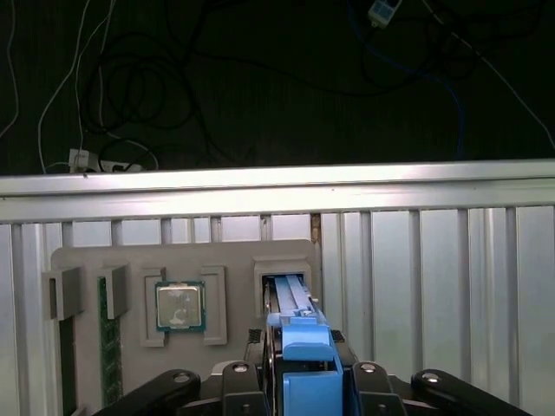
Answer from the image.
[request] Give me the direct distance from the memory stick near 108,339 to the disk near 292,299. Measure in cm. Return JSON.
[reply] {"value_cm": 15.5}
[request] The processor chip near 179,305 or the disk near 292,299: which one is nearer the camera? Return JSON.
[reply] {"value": "disk"}
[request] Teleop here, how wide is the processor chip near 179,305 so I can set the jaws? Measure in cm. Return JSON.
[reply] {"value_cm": 3.7}
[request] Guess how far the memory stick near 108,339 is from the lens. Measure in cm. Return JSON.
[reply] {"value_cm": 24.7}
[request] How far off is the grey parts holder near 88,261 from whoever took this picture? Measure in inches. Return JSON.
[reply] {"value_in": 10.4}
